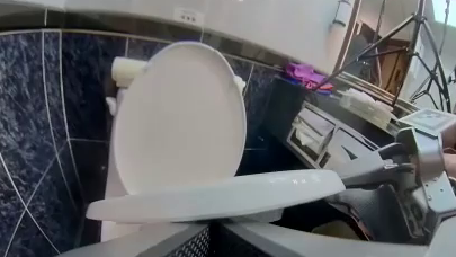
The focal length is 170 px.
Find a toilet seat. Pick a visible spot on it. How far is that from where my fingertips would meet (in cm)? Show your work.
Where the fingertips would meet: pixel (223, 207), depth ≈ 11.0 cm
Toilet seat: pixel (191, 200), depth ≈ 8.8 cm
Ahead = object depth - fingertip depth = 8.8 - 11.0 = -2.2 cm
Right of the fingertips ≈ -1.9 cm
Down from the fingertips ≈ -1.5 cm
Distance = √(ahead² + right² + down²) = √((-2.2)² + (-1.9)² + (-1.5)²) = 3.3 cm
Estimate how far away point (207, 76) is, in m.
0.42
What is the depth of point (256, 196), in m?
0.08
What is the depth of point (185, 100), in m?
0.42
